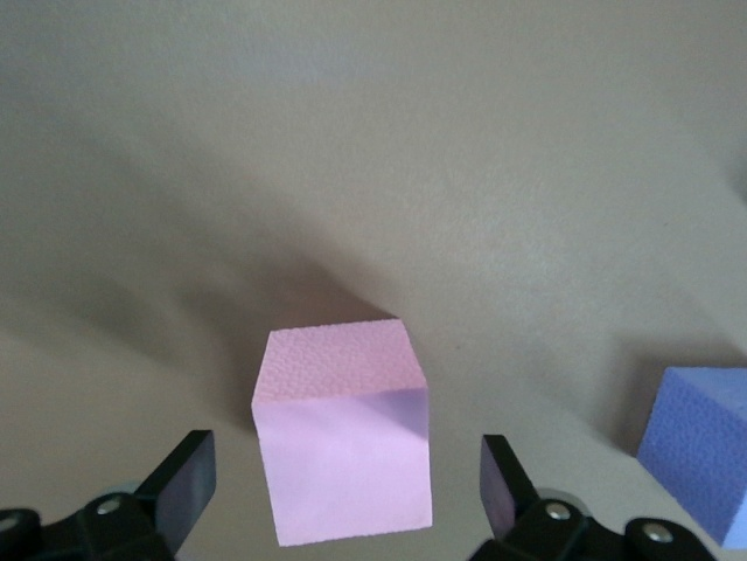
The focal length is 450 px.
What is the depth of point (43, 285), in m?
0.183
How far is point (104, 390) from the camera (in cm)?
20.0
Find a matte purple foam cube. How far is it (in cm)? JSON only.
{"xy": [341, 392], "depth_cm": 14.3}
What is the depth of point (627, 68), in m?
0.184
